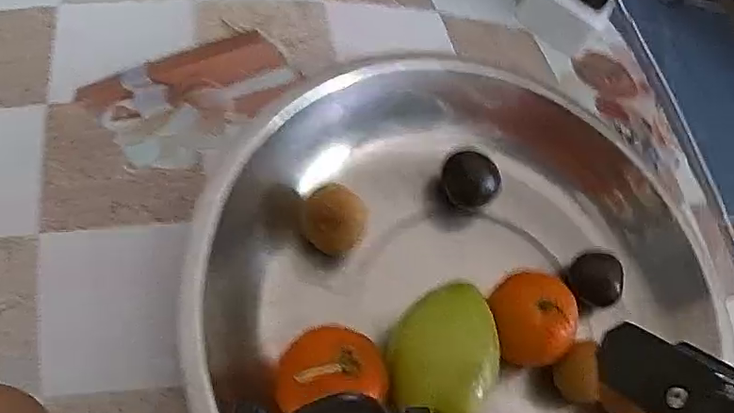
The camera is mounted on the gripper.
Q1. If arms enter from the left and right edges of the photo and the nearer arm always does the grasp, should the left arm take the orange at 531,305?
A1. no

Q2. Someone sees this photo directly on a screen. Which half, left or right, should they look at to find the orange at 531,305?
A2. right

